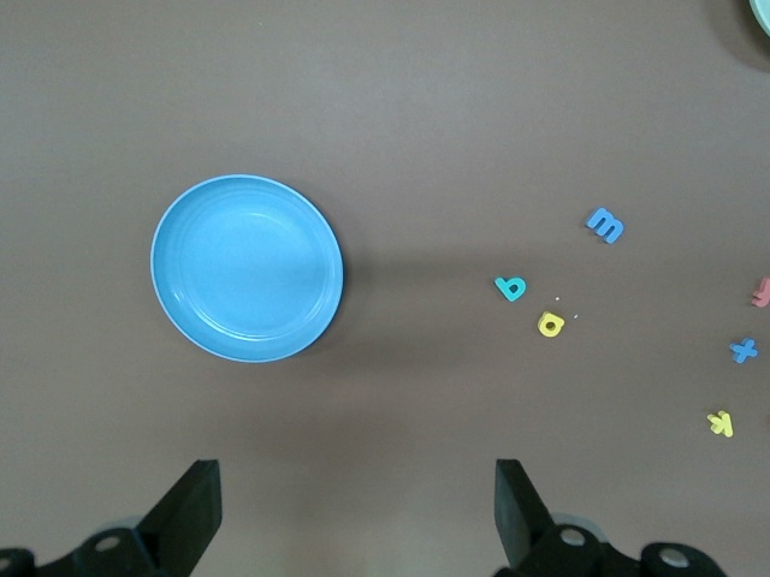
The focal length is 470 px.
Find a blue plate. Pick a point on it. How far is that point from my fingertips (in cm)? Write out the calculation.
Where the fingertips would meet: at (359, 469), depth ≈ 16.4 cm
Blue plate: at (247, 259), depth ≈ 49.5 cm
Forward = object depth − fingertip depth = 49.5 − 16.4 = 33.1 cm
Right of the fingertips ≈ -14.0 cm
Down from the fingertips ≈ -9.9 cm
Total distance = √(forward² + right² + down²) = √(33.1² + (-14.0)² + (-9.9)²) = 37.3 cm
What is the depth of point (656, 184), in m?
0.484
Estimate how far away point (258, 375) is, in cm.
53.4
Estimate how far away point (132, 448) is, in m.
0.557
